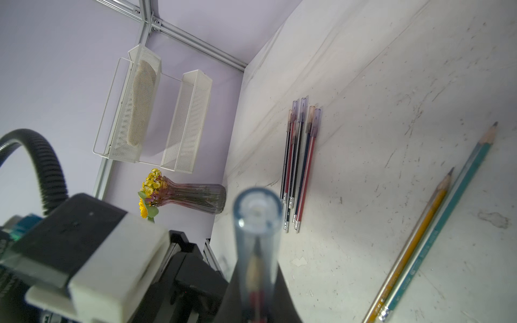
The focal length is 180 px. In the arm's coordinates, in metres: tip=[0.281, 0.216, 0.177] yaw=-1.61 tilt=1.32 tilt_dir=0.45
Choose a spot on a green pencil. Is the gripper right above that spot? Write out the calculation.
Green pencil: at (424, 243)
Going straight down, the gripper lands at: (256, 260)
Error right in the image ~ 0.014 m
Error up in the image ~ 0.019 m
Image right, in the arm's axes = (cos(yaw), sin(yaw)) = (cos(-1.61), sin(-1.61)) = (-0.039, -0.999)
Image up, in the arm's axes = (-sin(yaw), cos(yaw)) = (0.999, -0.039)
Move = error right * image right + error up * image up = 0.014 * (-0.039, -0.999) + 0.019 * (0.999, -0.039) = (0.018, -0.015) m
New position = tip + move = (0.281, 0.216) + (0.018, -0.015) = (0.299, 0.201) m
Distance to move = sqrt(0.018**2 + (-0.015)**2) = 0.023 m
Lined up (within 0.02 m)? 0.023 >= 0.02, so no
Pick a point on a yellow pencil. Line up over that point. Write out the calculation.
Yellow pencil: at (437, 197)
Going straight down, the gripper lands at: (256, 260)
Error right in the image ~ 0.037 m
Error up in the image ~ 0.049 m
Image right, in the arm's axes = (cos(yaw), sin(yaw)) = (cos(-1.61), sin(-1.61)) = (-0.039, -0.999)
Image up, in the arm's axes = (-sin(yaw), cos(yaw)) = (0.999, -0.039)
Move = error right * image right + error up * image up = 0.037 * (-0.039, -0.999) + 0.049 * (0.999, -0.039) = (0.048, -0.039) m
New position = tip + move = (0.281, 0.216) + (0.048, -0.039) = (0.329, 0.177) m
Distance to move = sqrt(0.048**2 + (-0.039)**2) = 0.062 m
Already lined up (within 0.02 m)? 0.062 >= 0.02, so no
